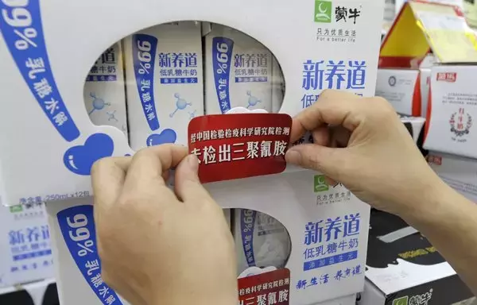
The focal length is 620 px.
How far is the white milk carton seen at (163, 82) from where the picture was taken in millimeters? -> 514
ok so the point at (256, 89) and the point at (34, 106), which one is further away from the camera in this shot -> point at (256, 89)
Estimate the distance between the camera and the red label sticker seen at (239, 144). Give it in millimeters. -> 504
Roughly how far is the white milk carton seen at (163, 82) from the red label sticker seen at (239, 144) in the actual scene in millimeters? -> 83
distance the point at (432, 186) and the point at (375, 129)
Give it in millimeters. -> 78
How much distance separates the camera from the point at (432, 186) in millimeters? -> 545
